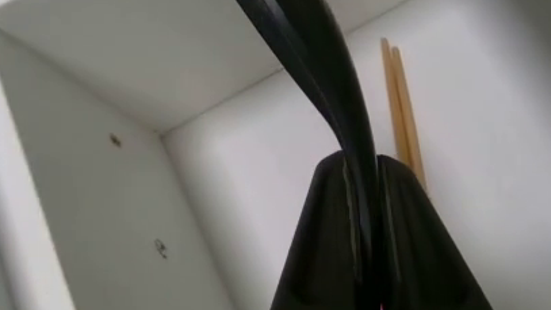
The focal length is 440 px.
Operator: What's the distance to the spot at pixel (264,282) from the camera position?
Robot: About 26.4 centimetres.
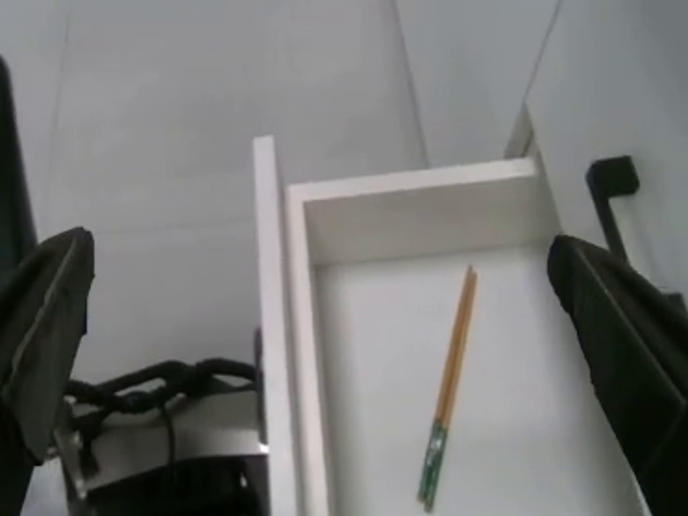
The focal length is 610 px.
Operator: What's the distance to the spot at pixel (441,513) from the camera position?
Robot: About 52.0 centimetres.
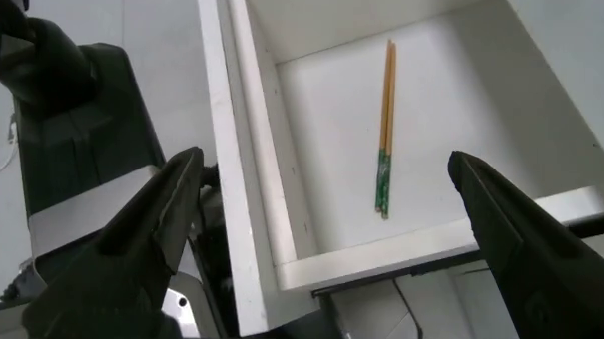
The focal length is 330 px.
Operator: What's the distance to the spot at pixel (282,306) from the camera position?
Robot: About 22.5 centimetres.
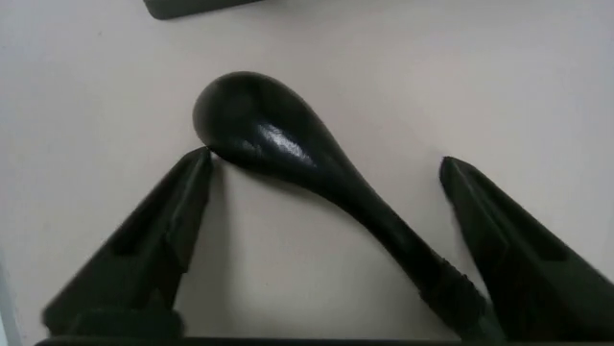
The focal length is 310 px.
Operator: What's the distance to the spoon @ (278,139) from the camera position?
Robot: About 10.6 centimetres.
